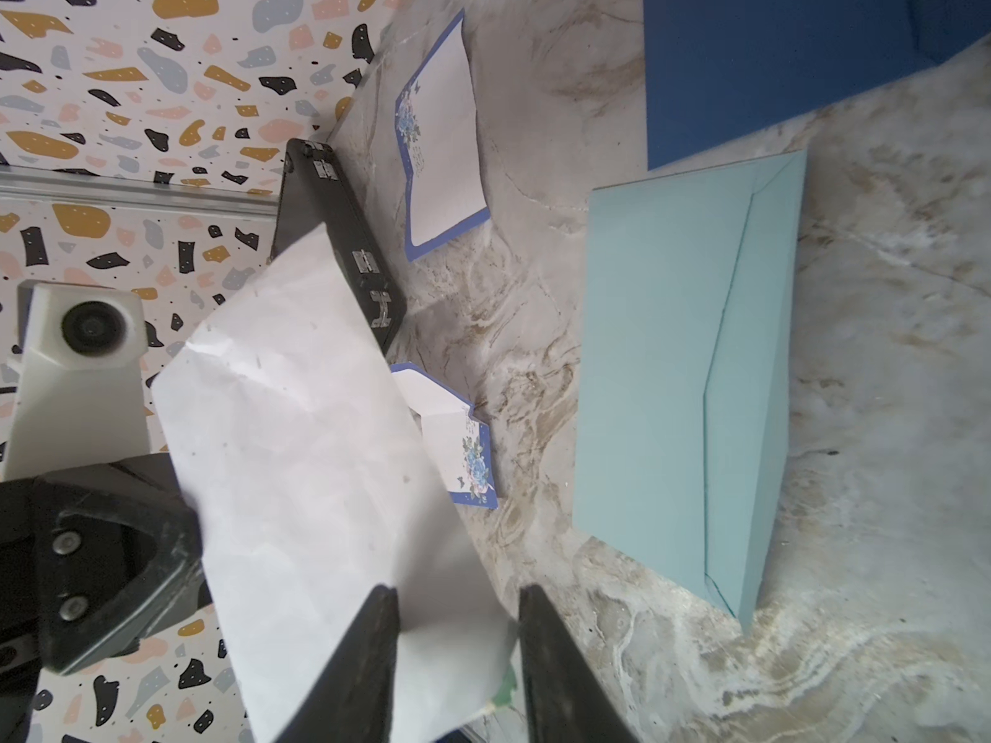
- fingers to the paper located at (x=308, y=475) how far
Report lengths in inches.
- Estimated at 1.9 inches.
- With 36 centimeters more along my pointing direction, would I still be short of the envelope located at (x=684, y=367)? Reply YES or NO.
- NO
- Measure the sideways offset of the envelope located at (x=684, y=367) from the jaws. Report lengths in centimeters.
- It's 12.5 centimeters right.
